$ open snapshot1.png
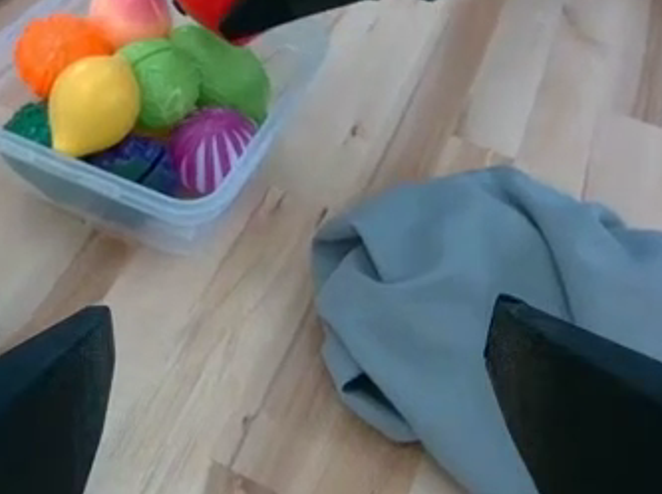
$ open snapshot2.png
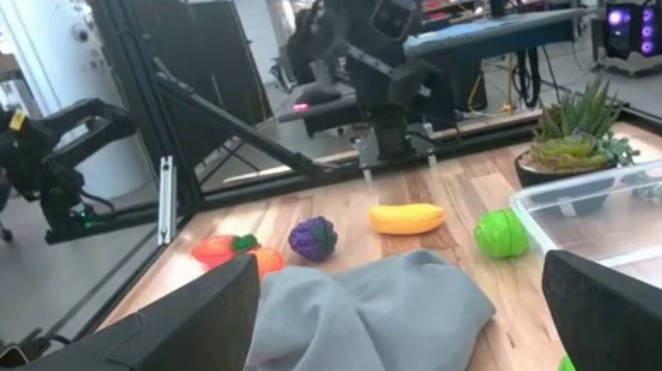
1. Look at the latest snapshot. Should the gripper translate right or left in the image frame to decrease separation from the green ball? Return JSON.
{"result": "right"}
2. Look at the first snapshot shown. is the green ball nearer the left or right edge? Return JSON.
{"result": "left"}
